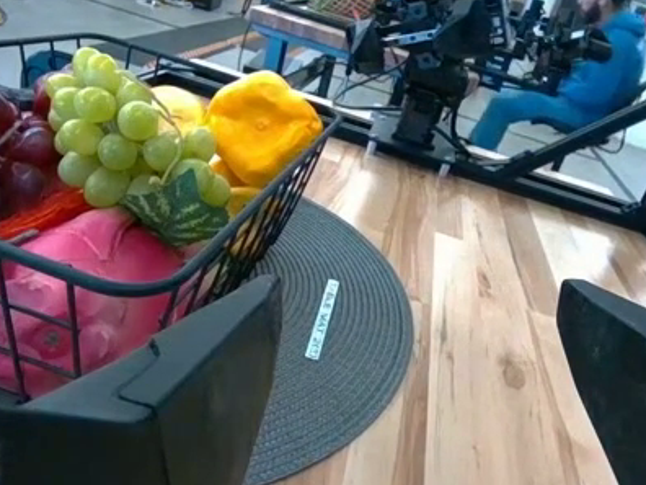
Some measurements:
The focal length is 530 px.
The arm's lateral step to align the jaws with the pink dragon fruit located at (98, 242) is 6 in to the left.
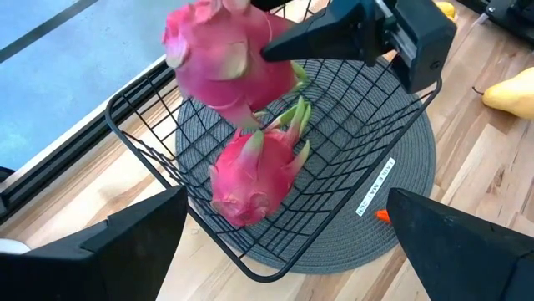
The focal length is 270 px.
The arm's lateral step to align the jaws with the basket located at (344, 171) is 4 in to the right.
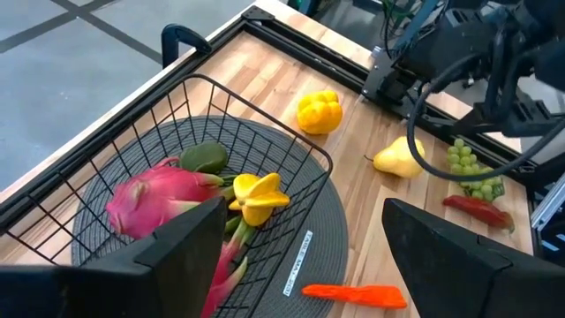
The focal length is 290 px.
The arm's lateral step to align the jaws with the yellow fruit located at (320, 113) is 2 in to the right.
